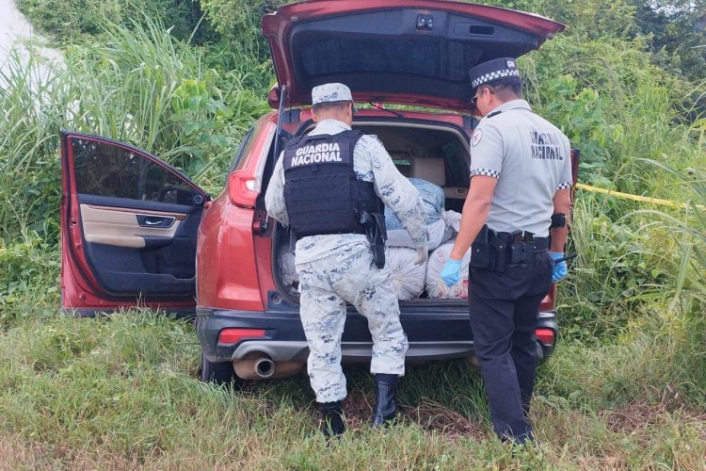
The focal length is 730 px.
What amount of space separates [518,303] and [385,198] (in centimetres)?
72

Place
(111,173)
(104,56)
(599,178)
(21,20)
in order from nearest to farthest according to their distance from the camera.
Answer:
1. (111,173)
2. (599,178)
3. (104,56)
4. (21,20)

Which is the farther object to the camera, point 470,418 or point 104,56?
point 104,56

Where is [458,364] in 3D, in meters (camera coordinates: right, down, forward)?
(0.55, 0.67, 3.77)

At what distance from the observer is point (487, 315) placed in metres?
2.97

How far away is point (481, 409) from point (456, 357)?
0.34 metres

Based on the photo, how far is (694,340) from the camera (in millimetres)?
3467

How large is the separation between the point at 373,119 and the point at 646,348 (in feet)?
5.98

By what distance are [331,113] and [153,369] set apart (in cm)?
158

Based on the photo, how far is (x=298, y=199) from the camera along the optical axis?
305 cm

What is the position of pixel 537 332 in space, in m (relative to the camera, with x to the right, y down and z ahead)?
(0.83, 0.43, 3.26)

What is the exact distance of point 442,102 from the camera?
13.0 ft

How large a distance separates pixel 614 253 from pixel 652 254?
307 millimetres

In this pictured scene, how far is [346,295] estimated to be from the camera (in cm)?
308

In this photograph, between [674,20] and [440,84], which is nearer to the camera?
[440,84]

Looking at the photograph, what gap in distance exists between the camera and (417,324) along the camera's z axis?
3.17 metres

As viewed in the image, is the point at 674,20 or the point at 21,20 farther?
the point at 674,20

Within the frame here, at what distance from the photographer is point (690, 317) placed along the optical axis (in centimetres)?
353

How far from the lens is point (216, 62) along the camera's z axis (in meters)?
8.54

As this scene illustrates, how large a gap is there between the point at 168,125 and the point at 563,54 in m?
4.17

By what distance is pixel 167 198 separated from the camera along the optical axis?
14.2 ft

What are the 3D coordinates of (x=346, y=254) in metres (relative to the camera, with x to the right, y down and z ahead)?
(-0.03, 0.08, 3.03)

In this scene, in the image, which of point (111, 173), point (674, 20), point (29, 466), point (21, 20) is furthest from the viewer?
point (674, 20)
